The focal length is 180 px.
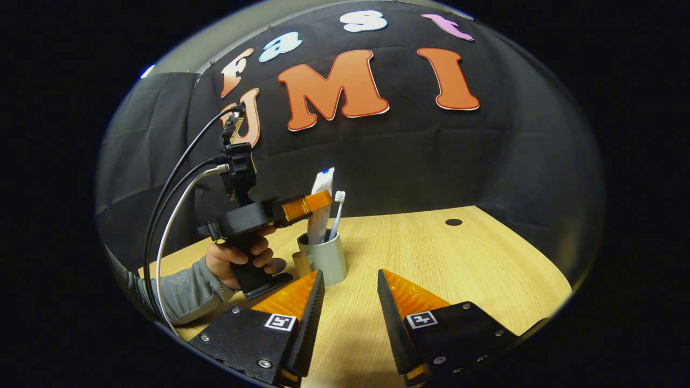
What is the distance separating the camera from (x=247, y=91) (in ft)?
1.778

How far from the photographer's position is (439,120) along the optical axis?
17.03 inches

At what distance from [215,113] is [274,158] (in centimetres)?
52.5

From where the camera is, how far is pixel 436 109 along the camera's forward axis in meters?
0.417

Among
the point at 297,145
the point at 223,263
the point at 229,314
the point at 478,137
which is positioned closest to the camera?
the point at 229,314

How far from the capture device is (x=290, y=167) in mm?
645

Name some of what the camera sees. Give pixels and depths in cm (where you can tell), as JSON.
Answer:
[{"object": "white toothpaste tube", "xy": [322, 186]}, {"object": "white toothbrush", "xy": [337, 211]}, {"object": "wooden desktop", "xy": [458, 258], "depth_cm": 28.4}, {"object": "grey cup", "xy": [325, 260], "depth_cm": 28.1}]

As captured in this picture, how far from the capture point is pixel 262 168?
683mm

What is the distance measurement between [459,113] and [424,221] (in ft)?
1.394

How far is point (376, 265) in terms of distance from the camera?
335mm

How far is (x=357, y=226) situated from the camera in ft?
1.869

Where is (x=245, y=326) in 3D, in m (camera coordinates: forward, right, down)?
(0.057, -0.047, 0.063)

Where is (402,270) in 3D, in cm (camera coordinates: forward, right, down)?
(29.9, 11.3, 12.5)

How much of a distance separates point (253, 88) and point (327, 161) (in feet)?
1.791

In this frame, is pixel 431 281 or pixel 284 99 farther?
pixel 284 99

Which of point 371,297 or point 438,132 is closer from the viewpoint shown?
point 371,297

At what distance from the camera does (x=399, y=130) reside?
19.12 inches

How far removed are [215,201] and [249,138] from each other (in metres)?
0.415
